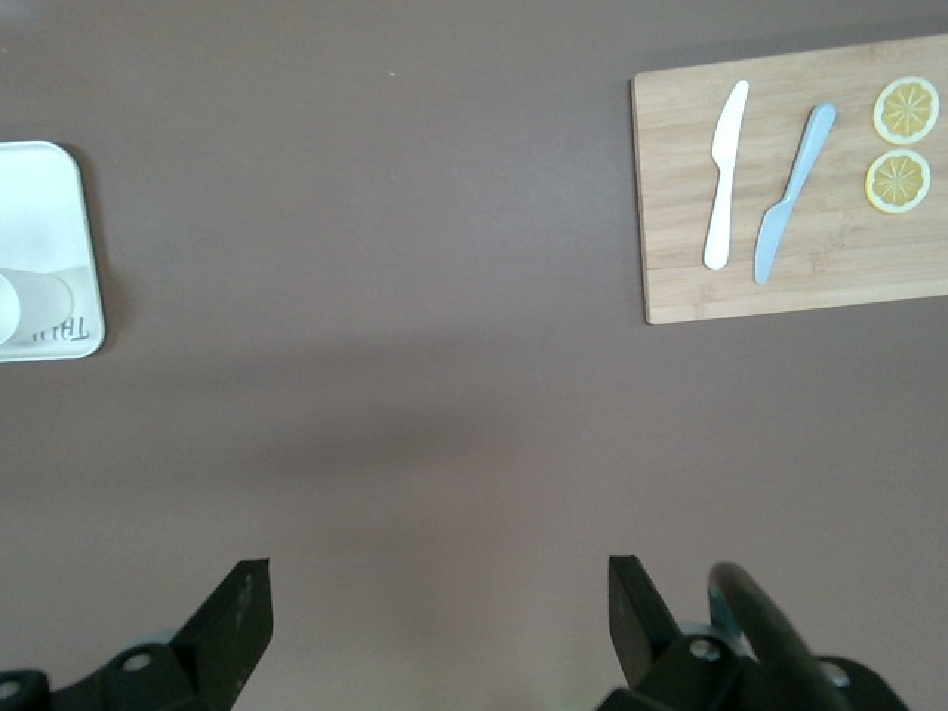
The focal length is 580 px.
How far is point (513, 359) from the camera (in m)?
0.598
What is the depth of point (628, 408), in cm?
60.3
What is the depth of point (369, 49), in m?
0.550
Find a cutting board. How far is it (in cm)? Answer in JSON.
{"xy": [848, 252], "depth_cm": 55.9}
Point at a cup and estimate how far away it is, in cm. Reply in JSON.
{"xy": [34, 296], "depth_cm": 59.0}
